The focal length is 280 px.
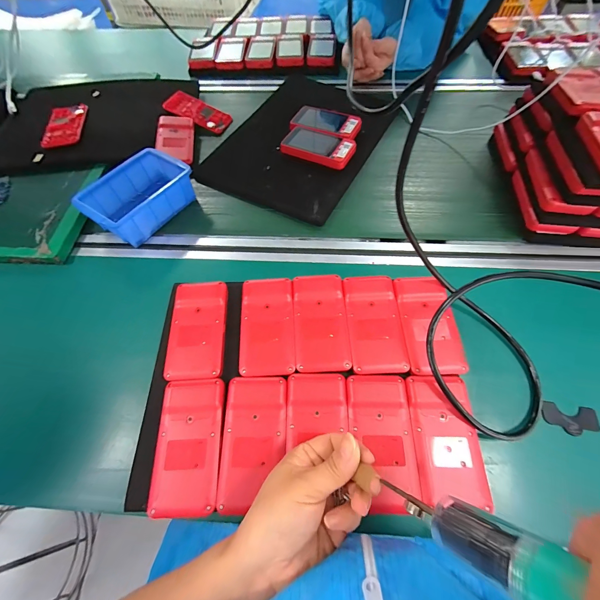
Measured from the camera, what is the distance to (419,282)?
34.8cm

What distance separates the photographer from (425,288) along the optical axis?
1.135ft

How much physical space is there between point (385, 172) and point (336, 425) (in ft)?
1.388

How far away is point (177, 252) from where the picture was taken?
0.433m

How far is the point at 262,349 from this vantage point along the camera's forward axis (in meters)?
0.318

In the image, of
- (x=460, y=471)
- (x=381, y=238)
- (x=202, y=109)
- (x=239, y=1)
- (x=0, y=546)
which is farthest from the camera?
(x=239, y=1)

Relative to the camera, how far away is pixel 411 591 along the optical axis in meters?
0.170

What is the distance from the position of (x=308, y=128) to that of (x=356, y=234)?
24.0cm

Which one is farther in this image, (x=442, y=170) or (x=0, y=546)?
(x=0, y=546)

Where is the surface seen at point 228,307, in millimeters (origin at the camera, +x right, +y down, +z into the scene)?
(-92, 9, 360)

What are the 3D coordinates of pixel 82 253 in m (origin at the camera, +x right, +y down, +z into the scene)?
(-0.329, -0.070, 0.425)

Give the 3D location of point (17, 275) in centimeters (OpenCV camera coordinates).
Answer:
(-51.3, -4.4, 51.0)

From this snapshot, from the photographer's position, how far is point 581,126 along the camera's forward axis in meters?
0.367

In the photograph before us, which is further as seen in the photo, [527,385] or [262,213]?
[262,213]

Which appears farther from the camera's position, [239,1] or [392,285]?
[239,1]

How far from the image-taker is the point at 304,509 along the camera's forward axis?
19.5 centimetres

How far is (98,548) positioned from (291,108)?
1315mm

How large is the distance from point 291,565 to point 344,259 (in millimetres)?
328

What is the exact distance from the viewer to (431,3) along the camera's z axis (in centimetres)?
63.8

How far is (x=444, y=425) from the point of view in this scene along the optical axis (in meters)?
0.277

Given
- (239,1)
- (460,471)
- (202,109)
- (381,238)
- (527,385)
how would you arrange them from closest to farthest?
(460,471), (527,385), (381,238), (202,109), (239,1)

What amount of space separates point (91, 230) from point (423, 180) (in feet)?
1.811

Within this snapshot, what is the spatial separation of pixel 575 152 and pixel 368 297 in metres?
0.337
